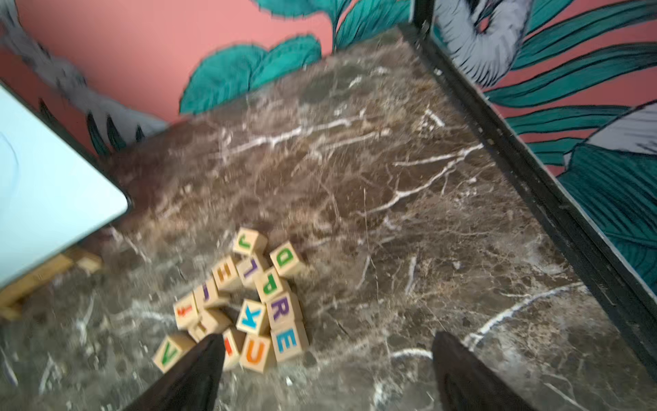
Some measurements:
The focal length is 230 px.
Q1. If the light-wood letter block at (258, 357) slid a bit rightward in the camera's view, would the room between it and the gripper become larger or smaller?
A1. smaller

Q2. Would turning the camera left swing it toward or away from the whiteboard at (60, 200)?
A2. toward

